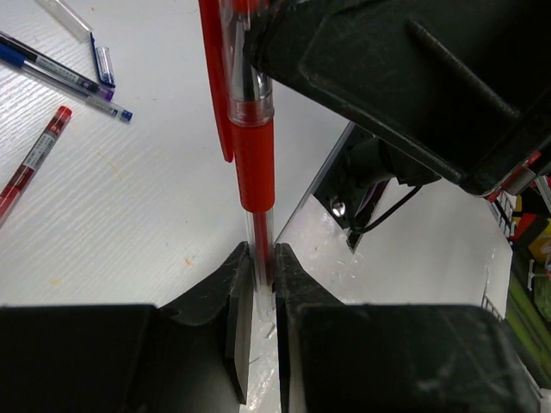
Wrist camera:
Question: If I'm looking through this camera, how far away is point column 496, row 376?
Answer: 1.2 inches

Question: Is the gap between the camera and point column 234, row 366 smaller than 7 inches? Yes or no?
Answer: yes

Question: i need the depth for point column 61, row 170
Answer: 10.4 inches

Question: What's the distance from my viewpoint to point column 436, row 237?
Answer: 24.8 inches

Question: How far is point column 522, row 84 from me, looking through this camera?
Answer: 3.7 inches

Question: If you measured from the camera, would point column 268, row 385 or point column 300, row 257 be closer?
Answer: point column 268, row 385

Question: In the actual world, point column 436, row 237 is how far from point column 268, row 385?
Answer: 17.2 inches

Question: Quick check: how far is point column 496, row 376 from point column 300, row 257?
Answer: 14.9 inches

